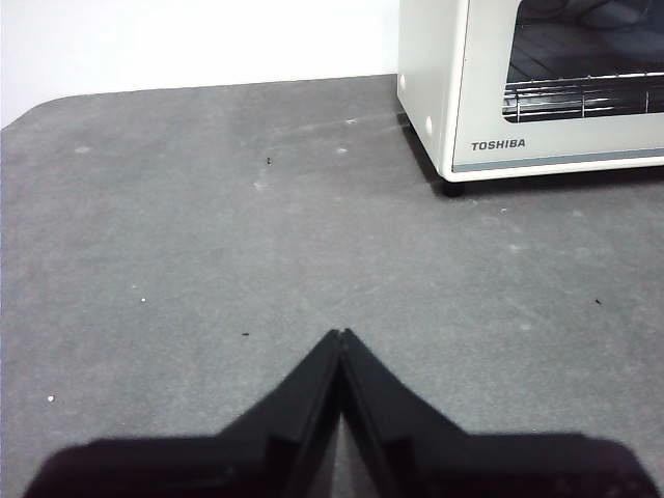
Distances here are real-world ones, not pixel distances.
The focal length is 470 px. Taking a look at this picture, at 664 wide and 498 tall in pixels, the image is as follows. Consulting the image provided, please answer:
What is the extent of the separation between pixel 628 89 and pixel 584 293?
15.8 cm

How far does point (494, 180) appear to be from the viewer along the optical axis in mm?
418

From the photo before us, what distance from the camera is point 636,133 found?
0.361m

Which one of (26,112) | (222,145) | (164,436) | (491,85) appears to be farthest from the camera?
(26,112)

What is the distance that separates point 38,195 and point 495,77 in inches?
16.09

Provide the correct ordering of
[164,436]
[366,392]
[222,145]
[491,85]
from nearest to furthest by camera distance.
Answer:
1. [366,392]
2. [164,436]
3. [491,85]
4. [222,145]

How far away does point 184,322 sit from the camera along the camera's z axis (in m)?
0.296

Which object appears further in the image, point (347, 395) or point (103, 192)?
point (103, 192)

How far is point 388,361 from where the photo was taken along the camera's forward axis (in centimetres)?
26.2

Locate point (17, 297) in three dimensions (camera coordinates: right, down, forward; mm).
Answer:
(-220, 33, 323)

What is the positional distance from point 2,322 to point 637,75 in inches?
18.20

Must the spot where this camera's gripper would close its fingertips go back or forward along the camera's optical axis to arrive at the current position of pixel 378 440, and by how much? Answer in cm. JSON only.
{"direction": "back", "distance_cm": 4.7}

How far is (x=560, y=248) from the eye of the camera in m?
0.336

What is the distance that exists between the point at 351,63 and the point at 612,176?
0.411 metres

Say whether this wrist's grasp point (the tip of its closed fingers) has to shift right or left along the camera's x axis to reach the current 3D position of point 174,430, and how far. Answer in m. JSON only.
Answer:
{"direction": "left", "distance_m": 0.083}

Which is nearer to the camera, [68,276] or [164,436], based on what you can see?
[164,436]

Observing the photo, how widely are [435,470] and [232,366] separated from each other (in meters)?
0.229

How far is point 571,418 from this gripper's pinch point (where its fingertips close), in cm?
16.1

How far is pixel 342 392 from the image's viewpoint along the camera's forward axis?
0.370 feet

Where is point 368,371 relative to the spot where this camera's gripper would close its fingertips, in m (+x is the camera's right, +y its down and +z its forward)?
(0.005, -0.003, -0.021)

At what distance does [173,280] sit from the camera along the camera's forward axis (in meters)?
0.330

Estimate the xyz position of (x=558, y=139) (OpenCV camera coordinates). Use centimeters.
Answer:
(16.5, -8.3, 35.8)

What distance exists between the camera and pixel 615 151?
0.368m

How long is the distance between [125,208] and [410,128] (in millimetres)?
305

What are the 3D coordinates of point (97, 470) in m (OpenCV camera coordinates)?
(-0.027, 0.025, 0.053)

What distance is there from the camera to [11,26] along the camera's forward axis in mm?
626

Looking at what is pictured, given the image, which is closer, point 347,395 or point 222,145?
point 347,395
